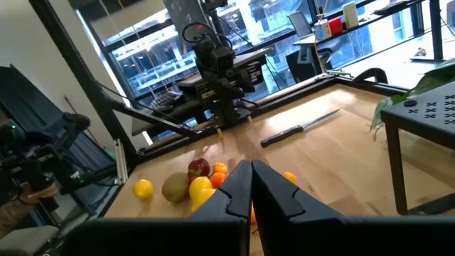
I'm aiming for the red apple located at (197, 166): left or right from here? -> Left.
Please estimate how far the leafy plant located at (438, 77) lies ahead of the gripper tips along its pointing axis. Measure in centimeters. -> Around 17.3 centimeters.
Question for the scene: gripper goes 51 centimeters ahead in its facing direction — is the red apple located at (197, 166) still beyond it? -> No.
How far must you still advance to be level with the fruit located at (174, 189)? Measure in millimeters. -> Around 286 millimeters.
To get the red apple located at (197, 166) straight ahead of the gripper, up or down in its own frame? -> Down.
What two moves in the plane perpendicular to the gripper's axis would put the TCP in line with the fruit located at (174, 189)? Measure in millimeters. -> Left by 126 millimeters, down by 217 millimeters.
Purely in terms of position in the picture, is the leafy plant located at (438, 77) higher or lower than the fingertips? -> Higher.
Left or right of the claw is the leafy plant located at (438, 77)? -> Right.
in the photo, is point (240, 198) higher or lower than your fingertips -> Lower.
